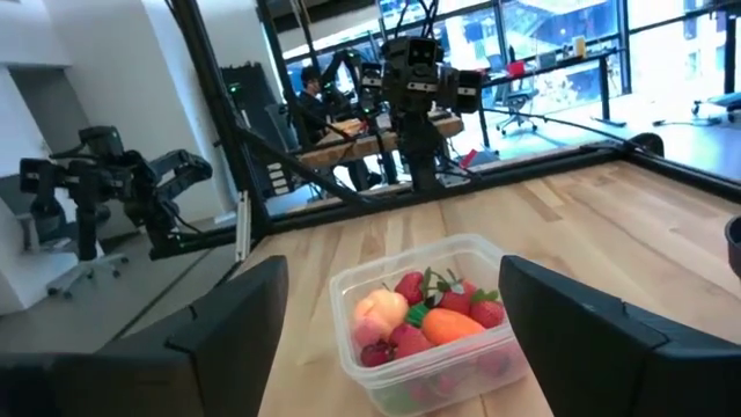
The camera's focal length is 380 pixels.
Up or down from the gripper's aim in the wrist cam: how far to the orange carrot near [450, 327]?
down: 0.153 m
left or right of the gripper, the orange carrot near [450, 327]?
right
What's the remaining forward stroke to the orange carrot near [450, 327]?
0.171 m
Sideways and up-down adjustment to point the claw at the round peach-orange fruit near [380, 312]?
left: 0.001 m / down: 0.165 m
how far do I still have to push forward to be even with the round peach-orange fruit near [380, 312]
0.208 m
